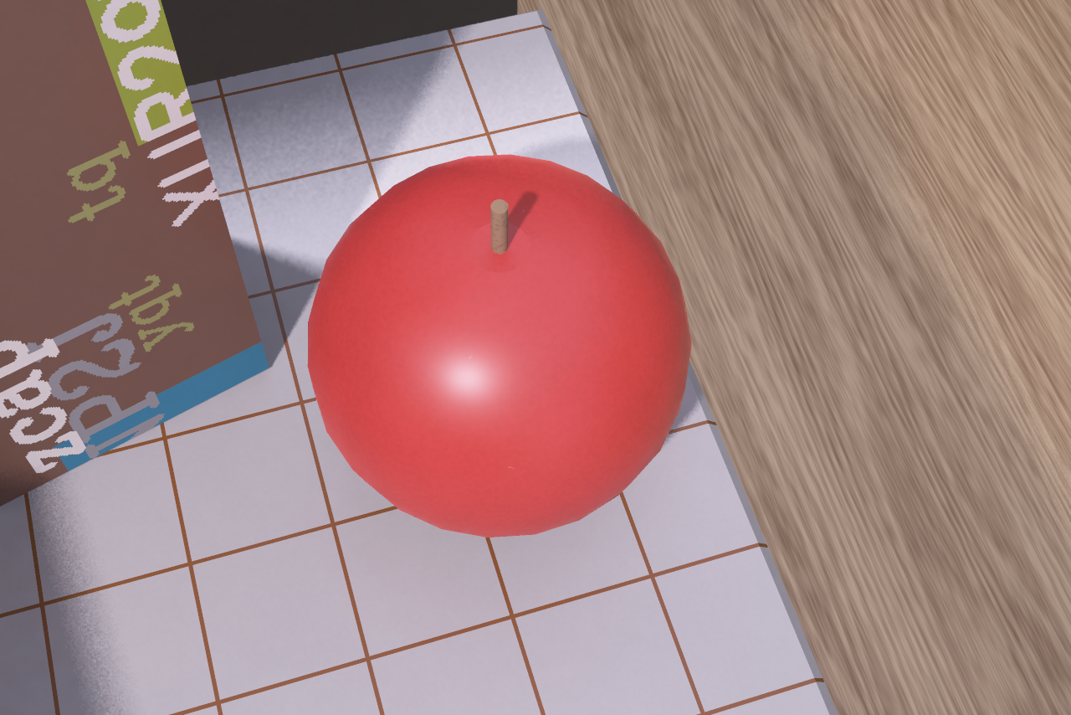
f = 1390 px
**Question:** Is the spot at 618,60 more in the foreground than the spot at 84,430? Reply YES or NO.
**Answer:** NO.

**Question:** Estimate how far from the lens the spot at 223,573 is. Roughly is fine.
**Answer:** 24 centimetres.

**Question:** what's the real distance the spot at 223,573 to the spot at 130,191
Roughly is fine.
**Answer:** 7 centimetres.

**Question:** Check whether the distance from the camera to the spot at 130,191 exceeds 9.9 centimetres. Reply YES or NO.
**Answer:** YES.

**Question:** distance from camera to the spot at 677,314? Roughly is fine.
**Answer:** 22 centimetres.

**Question:** Estimate the camera's range to the spot at 78,319. Roughly is fine.
**Answer:** 22 centimetres.

